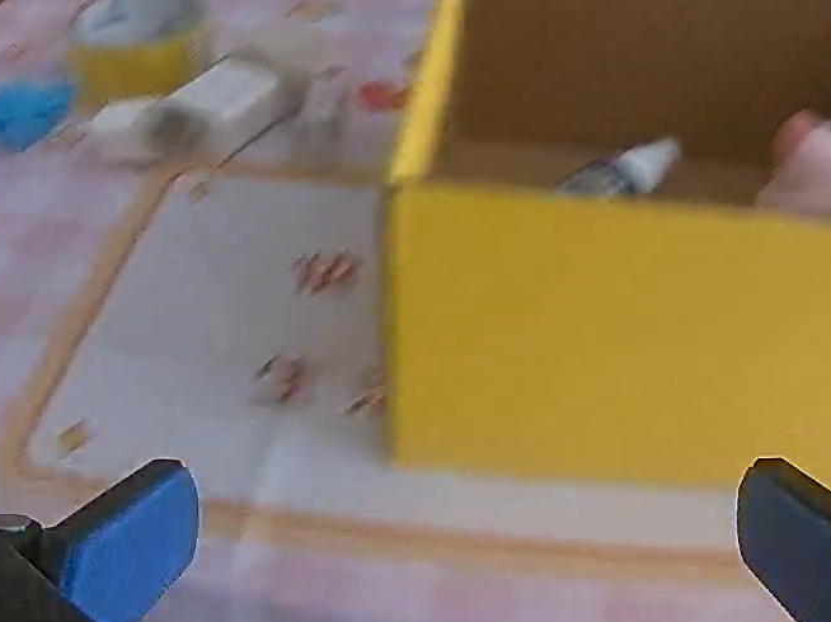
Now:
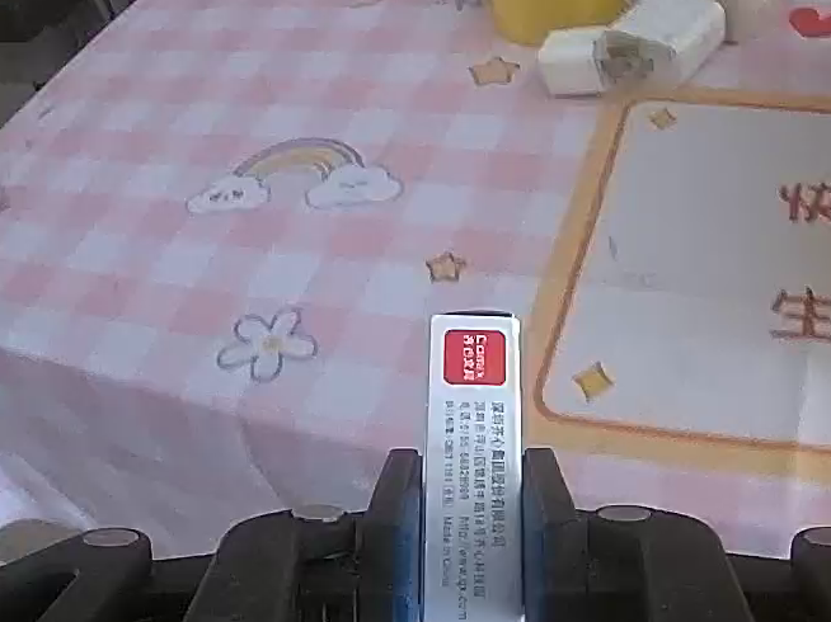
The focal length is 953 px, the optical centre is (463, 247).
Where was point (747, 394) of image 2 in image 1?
[215, 456]
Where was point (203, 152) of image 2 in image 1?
out of view
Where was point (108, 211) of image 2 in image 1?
out of view
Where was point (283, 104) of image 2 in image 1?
out of view
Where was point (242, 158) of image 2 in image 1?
out of view
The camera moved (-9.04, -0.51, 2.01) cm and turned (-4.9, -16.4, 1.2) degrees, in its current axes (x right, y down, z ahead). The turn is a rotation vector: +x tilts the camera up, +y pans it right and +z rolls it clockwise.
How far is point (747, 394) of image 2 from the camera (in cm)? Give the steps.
Same point in image 1: (215, 456)
Lens distortion: too large to triangulate
Depth: about 32.0 cm
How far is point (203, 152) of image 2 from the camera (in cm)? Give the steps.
Same point in image 1: out of view, so can't triangulate
Depth: about 48.2 cm
